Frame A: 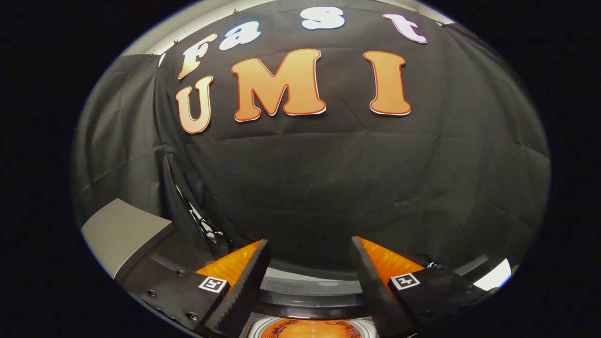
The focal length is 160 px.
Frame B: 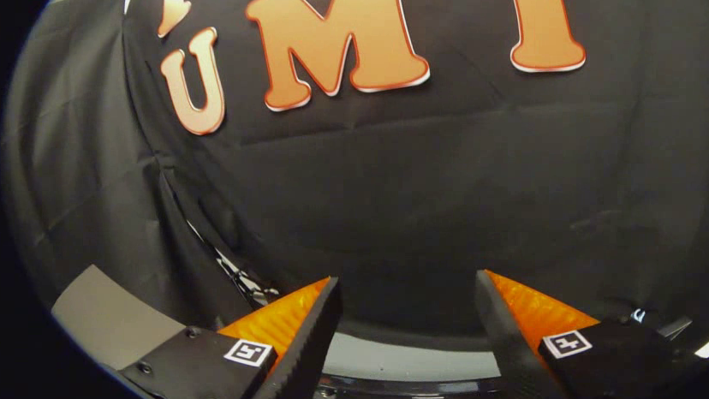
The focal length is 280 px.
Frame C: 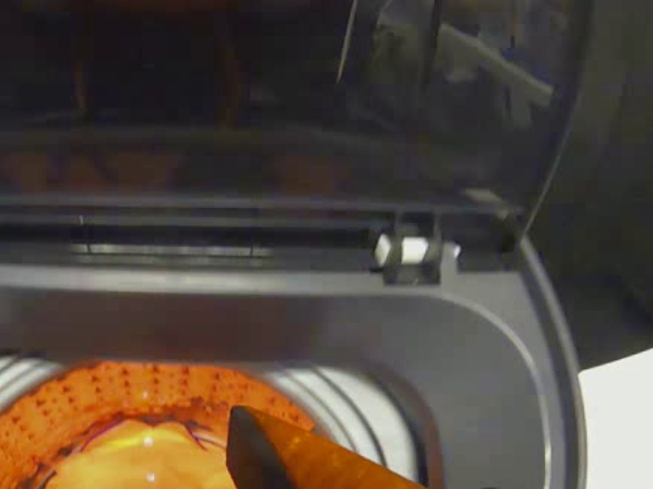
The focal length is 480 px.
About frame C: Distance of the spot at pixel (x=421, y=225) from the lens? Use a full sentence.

Along the camera's viewing axis, the spot at pixel (x=421, y=225) is 269 mm out.

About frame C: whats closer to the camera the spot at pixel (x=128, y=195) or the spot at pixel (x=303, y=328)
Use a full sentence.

Of the spot at pixel (x=128, y=195) and the spot at pixel (x=303, y=328), the camera is closer to the spot at pixel (x=128, y=195).

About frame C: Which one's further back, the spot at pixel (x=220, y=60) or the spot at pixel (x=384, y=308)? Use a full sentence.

When the spot at pixel (x=220, y=60) and the spot at pixel (x=384, y=308) are compared by camera distance, the farther is the spot at pixel (x=384, y=308).

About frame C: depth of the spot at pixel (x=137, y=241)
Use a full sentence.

The z-distance from the camera to the spot at pixel (x=137, y=241) is 227 mm.

